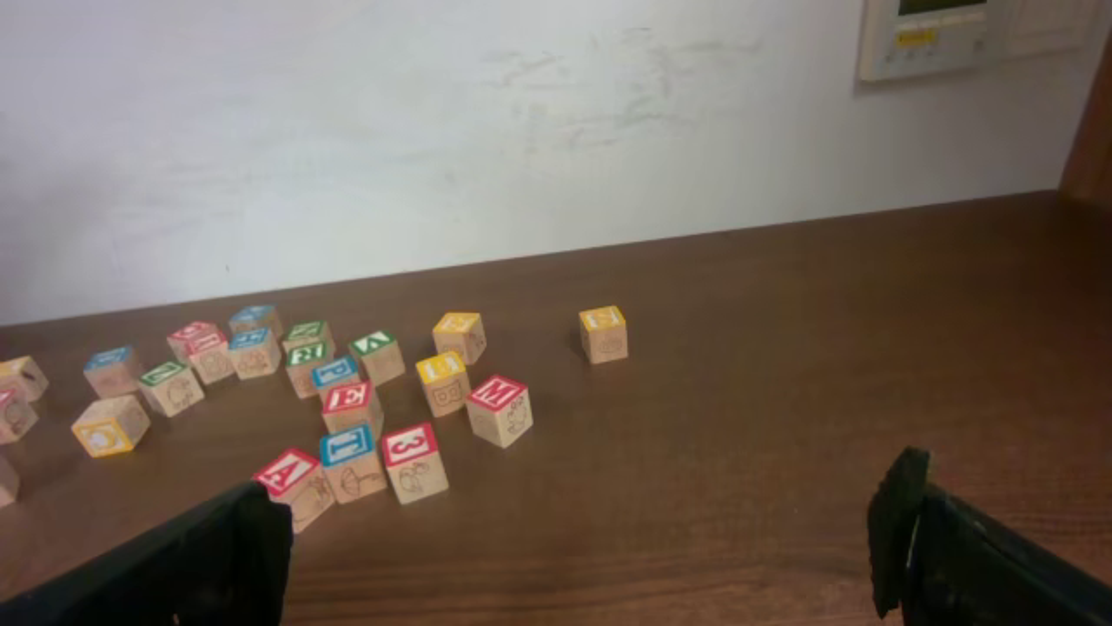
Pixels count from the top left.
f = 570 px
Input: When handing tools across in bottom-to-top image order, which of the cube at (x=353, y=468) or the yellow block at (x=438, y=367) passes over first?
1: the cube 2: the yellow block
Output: 1
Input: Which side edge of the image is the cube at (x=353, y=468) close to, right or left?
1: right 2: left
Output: 2
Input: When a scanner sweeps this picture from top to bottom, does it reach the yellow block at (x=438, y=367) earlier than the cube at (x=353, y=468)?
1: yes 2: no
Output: 1
